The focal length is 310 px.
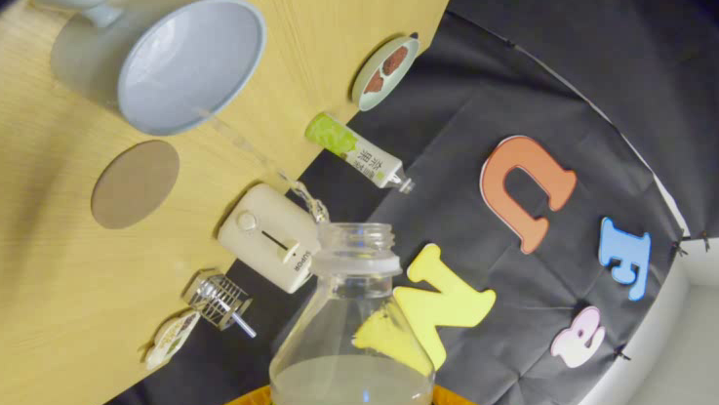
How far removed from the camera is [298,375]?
8.9 centimetres

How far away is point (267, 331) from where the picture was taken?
696 mm

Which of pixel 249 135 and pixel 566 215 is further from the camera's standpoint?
pixel 566 215

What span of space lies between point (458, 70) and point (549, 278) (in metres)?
0.721

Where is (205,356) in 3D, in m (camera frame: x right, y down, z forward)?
(-0.422, 0.454, 0.671)

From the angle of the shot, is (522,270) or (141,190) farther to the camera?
(522,270)

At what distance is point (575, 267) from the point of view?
78.4 centimetres

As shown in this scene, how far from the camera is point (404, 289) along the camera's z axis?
739 mm

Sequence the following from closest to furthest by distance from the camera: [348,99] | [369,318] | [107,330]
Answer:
[369,318] < [107,330] < [348,99]

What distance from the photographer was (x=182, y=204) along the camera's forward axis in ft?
1.324

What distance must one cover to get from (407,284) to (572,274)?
54.3 cm

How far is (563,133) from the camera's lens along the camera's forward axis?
2.551 feet

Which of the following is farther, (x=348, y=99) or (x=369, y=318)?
(x=348, y=99)

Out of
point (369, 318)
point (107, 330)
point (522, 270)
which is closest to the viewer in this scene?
point (369, 318)

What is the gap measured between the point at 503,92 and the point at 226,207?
2.529 ft

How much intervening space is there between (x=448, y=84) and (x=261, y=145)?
53.7 centimetres

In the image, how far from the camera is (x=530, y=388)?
0.756m

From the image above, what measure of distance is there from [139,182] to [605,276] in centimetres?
122.4

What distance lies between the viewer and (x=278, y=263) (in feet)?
1.525

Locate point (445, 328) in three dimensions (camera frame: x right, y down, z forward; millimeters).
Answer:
(231, 373, 746)

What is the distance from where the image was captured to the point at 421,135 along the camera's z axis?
752 mm

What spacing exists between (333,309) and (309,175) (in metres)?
0.646

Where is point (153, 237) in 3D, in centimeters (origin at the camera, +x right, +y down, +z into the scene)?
(-29.5, 4.3, 37.9)
